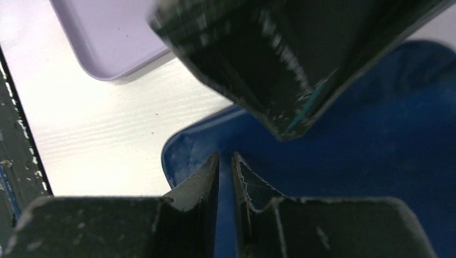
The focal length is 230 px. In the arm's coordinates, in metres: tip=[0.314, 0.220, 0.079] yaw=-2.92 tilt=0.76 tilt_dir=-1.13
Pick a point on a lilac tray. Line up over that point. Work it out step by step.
Lilac tray: pixel (116, 44)
Going straight down, the gripper lands at: (229, 149)
Offset right in the picture ~ -0.125 m
Offset up in the picture ~ 0.089 m
Picture right, in the arm's axes = (cos(yaw), sin(yaw)) = (cos(-2.92), sin(-2.92)) = (-0.976, -0.220)
Picture up, in the arm's axes = (-sin(yaw), cos(yaw)) = (0.220, -0.976)
Move = offset right * picture right + offset up * picture up = -0.125 * (-0.976, -0.220) + 0.089 * (0.220, -0.976) = (0.142, -0.059) m
Target = tip + move = (0.314, 0.220) + (0.142, -0.059) = (0.456, 0.161) m
Length of the move = sqrt(0.142**2 + (-0.059)**2) = 0.154 m
Lined up before the move (within 0.02 m)? 0.154 >= 0.02, so no
